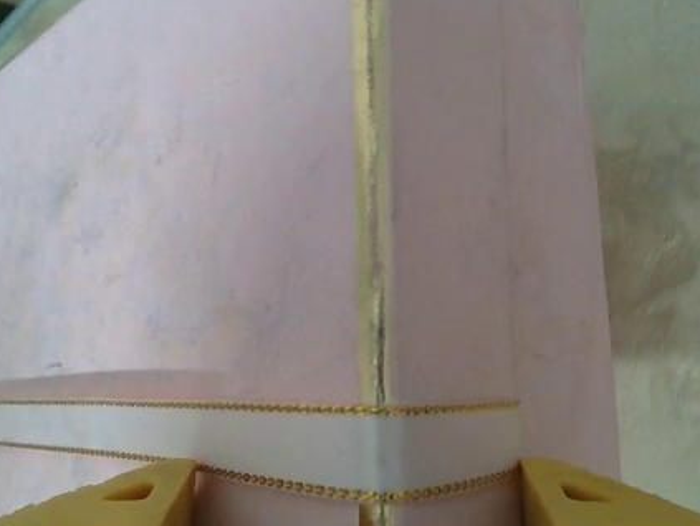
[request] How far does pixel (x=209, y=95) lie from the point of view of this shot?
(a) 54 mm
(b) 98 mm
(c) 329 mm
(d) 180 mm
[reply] b
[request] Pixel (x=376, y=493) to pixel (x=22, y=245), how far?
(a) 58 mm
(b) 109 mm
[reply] b
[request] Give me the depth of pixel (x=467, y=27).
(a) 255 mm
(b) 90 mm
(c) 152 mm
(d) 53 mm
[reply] b
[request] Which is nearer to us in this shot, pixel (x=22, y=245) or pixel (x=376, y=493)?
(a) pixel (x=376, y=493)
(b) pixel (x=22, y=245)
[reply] a
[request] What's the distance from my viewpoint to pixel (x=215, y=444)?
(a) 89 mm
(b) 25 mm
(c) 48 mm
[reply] a
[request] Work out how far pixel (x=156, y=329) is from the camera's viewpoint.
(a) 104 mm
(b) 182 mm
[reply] a
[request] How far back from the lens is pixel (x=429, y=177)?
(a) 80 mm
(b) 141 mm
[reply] a
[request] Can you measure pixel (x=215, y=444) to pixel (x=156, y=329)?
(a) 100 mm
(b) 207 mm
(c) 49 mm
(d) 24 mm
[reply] d
